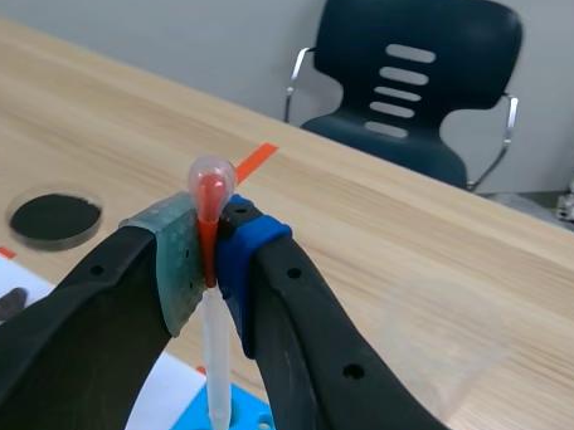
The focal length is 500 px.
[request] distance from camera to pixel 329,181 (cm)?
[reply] 59.3
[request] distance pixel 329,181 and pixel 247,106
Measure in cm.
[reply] 83.1
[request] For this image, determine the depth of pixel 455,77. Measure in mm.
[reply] 1161
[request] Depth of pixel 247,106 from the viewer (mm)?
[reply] 1365
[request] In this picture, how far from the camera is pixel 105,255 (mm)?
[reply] 90
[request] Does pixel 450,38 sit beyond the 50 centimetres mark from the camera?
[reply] yes
